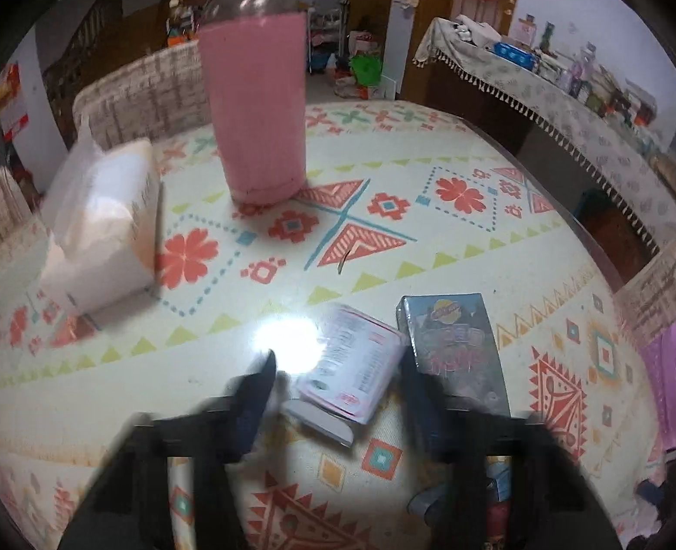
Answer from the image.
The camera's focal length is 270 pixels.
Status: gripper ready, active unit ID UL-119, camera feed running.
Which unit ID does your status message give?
Unit ID UL-119
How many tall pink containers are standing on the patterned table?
One
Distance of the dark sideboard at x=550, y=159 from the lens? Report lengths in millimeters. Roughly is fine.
1076
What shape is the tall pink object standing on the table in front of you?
Cylindrical
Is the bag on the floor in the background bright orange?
No, the bag on the floor in the background is bright green.
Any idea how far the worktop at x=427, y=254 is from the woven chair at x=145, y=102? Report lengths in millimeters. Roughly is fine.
663
